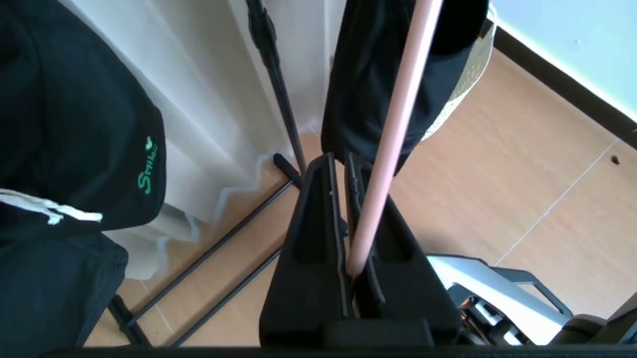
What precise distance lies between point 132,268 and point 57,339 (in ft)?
2.199

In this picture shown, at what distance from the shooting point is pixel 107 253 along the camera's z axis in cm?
51.4

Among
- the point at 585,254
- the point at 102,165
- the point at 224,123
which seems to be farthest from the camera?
the point at 585,254

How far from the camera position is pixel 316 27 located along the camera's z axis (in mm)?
830

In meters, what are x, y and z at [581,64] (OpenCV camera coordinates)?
(0.944, -0.406, 1.147)

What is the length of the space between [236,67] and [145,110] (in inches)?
10.59

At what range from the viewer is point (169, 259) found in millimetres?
1195

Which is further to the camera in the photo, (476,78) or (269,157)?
(269,157)

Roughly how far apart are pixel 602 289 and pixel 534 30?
0.929 metres

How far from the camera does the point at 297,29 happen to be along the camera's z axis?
0.834 metres

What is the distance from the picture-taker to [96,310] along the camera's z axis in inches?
19.42

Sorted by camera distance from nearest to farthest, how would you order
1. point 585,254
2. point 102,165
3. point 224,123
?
point 102,165, point 224,123, point 585,254

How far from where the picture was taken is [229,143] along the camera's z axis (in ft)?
3.156

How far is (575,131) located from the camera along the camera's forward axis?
122.6 centimetres

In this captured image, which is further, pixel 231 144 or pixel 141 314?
pixel 141 314

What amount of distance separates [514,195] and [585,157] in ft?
1.019

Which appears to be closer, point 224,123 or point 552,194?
point 224,123

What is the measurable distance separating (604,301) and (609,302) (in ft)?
0.044

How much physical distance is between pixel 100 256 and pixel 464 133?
122.4 centimetres

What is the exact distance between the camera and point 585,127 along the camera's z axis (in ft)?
4.024

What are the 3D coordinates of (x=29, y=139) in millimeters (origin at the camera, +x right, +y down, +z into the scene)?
(-322, -45, 371)

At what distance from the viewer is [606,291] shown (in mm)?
1046

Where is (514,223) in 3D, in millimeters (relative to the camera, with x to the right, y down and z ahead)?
(698, 154, 1138)
